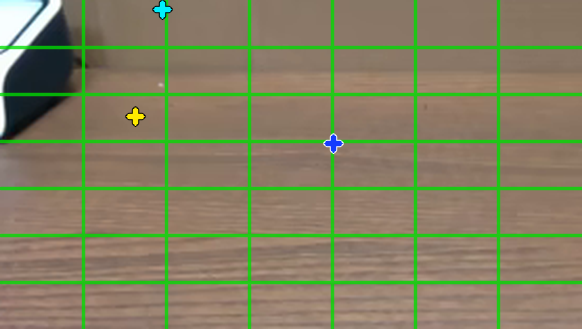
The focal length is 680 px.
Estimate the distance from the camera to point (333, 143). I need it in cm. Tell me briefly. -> Around 51.9 centimetres.
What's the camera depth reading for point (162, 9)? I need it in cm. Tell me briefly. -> 64.2 centimetres from the camera.
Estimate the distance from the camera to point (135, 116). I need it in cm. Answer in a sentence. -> Point (135, 116) sits about 58.9 centimetres away.
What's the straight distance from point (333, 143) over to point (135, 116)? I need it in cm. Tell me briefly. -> Estimated: 18.1 centimetres.
